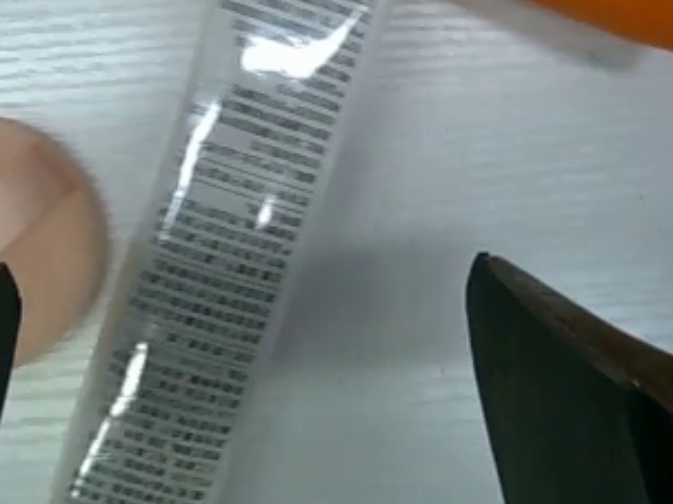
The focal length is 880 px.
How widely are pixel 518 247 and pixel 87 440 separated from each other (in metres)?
0.103

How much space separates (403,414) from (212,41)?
96mm

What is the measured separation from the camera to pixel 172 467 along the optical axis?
7.32 inches

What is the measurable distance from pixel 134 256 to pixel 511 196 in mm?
85

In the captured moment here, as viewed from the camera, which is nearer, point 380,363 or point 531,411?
point 531,411

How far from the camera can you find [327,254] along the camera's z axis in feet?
0.661

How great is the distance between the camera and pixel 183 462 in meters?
0.186

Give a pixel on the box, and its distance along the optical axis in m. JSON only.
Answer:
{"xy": [212, 300], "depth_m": 0.181}

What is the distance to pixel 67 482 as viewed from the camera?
7.33 inches

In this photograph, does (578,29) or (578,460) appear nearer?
(578,460)

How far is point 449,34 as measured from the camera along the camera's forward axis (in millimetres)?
194

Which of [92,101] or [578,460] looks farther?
[92,101]

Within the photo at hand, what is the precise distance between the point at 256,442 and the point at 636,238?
99 millimetres

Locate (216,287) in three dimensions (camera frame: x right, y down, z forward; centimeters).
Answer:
(-2.5, 0.7, 18.0)

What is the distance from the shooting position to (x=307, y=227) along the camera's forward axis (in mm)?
180

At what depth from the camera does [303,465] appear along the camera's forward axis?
0.690 ft

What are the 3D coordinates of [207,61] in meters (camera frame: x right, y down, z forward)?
(-0.026, -0.038, 0.172)

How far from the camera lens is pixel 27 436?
0.206 meters
